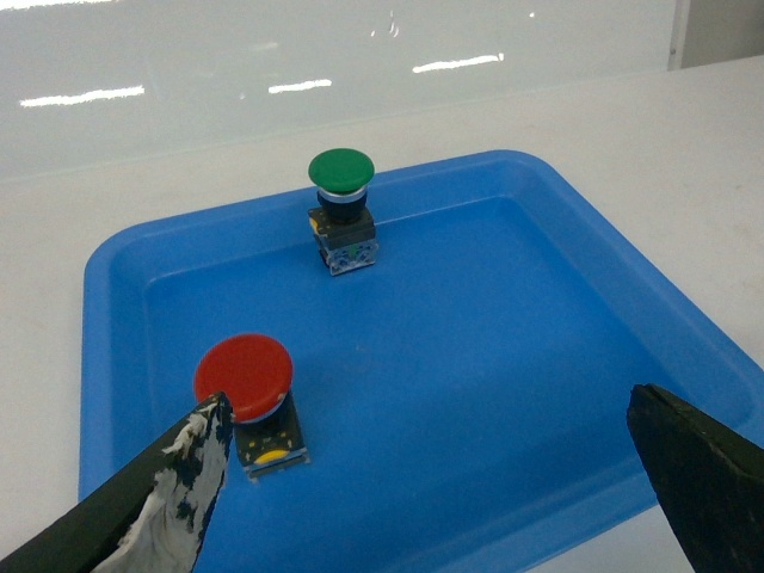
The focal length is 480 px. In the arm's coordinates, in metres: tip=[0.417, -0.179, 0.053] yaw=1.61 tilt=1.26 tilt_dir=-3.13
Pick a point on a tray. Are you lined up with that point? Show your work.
Tray: pixel (468, 367)
Going straight down, the gripper lands at: (390, 569)
Gap right in the image ≈ 0.047 m
Gap up in the image ≈ 0.104 m
Image right, in the arm's axes = (cos(yaw), sin(yaw)) = (cos(1.61), sin(1.61)) = (-0.039, 0.999)
Image up, in the arm's axes = (-sin(yaw), cos(yaw)) = (-0.999, -0.039)
Move = gap right × image right + gap up × image up = 0.047 × (-0.039, 0.999) + 0.104 × (-0.999, -0.039) = (-0.106, 0.043) m
New position = tip + move = (0.417, -0.179) + (-0.106, 0.043) = (0.311, -0.136) m
Distance to move = √((-0.106)² + 0.043²) = 0.114 m
Lined up (within 0.02 m)? 0.114 ≥ 0.02, so no
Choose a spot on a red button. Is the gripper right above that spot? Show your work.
Red button: pixel (247, 367)
Going straight down, the gripper lands at: (390, 569)
Gap right in the image ≈ -0.059 m
Gap up in the image ≈ 0.055 m
Image right, in the arm's axes = (cos(yaw), sin(yaw)) = (cos(1.61), sin(1.61)) = (-0.039, 0.999)
Image up, in the arm's axes = (-sin(yaw), cos(yaw)) = (-0.999, -0.039)
Move = gap right × image right + gap up × image up = -0.059 × (-0.039, 0.999) + 0.055 × (-0.999, -0.039) = (-0.053, -0.061) m
New position = tip + move = (0.417, -0.179) + (-0.053, -0.061) = (0.364, -0.240) m
Distance to move = √((-0.053)² + (-0.061)²) = 0.081 m
Lined up (within 0.02 m)? 0.081 ≥ 0.02, so no
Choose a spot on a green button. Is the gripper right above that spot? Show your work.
Green button: pixel (340, 172)
Going straight down, the gripper lands at: (390, 569)
Gap right in the image ≈ -0.030 m
Gap up in the image ≈ 0.185 m
Image right, in the arm's axes = (cos(yaw), sin(yaw)) = (cos(1.61), sin(1.61)) = (-0.039, 0.999)
Image up, in the arm's axes = (-sin(yaw), cos(yaw)) = (-0.999, -0.039)
Move = gap right × image right + gap up × image up = -0.030 × (-0.039, 0.999) + 0.185 × (-0.999, -0.039) = (-0.184, -0.037) m
New position = tip + move = (0.417, -0.179) + (-0.184, -0.037) = (0.233, -0.216) m
Distance to move = √((-0.184)² + (-0.037)²) = 0.188 m
Lined up (within 0.02 m)? 0.188 ≥ 0.02, so no
